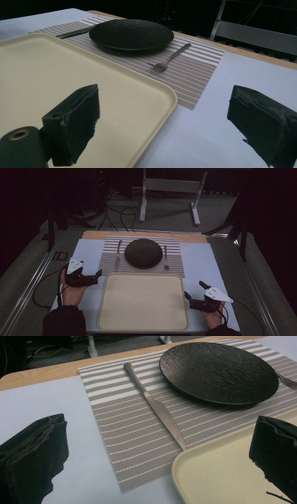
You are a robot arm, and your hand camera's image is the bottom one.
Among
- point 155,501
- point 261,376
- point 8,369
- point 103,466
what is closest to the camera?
point 155,501

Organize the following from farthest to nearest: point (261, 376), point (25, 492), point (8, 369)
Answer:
1. point (8, 369)
2. point (261, 376)
3. point (25, 492)

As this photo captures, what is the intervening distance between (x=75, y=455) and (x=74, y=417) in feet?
0.22

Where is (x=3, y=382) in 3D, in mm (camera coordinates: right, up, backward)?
(-296, 76, -361)

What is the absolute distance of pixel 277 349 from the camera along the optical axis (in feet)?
1.51

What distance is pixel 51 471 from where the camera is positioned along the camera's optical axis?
0.07m

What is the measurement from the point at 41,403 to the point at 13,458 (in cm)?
27.4

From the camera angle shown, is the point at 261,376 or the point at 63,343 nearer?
the point at 261,376

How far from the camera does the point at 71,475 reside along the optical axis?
209 mm

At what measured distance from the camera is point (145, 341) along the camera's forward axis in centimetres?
188.2

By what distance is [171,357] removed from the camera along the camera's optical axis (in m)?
0.37

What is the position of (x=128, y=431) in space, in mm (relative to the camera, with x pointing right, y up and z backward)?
(-29, -16, -258)

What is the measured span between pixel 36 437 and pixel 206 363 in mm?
367

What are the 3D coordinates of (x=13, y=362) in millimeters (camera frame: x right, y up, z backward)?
(-902, 379, -1177)

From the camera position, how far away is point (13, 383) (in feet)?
1.18

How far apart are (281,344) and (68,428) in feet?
1.77

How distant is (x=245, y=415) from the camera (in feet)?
0.95

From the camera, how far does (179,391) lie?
0.32 meters

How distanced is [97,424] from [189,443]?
5.11 inches

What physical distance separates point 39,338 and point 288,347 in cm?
173.3

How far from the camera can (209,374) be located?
35.1cm

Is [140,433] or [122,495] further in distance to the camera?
[140,433]

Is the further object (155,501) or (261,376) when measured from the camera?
(261,376)
